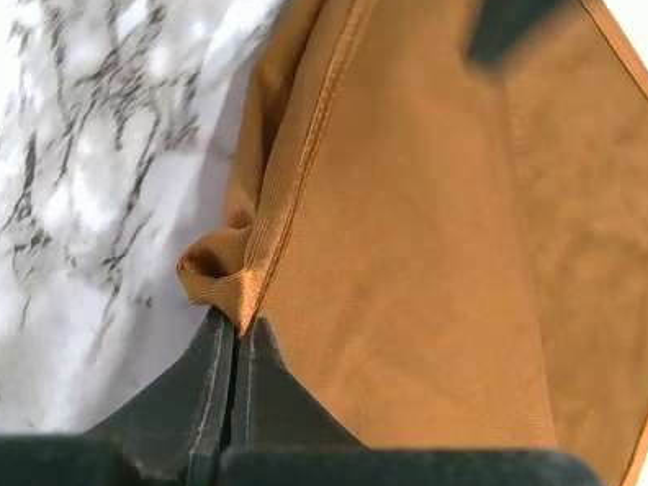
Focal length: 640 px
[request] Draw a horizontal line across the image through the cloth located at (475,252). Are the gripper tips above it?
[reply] no
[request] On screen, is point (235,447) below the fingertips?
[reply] yes
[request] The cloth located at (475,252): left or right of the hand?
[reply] right
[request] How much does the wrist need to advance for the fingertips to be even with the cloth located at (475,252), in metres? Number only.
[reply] 0.063
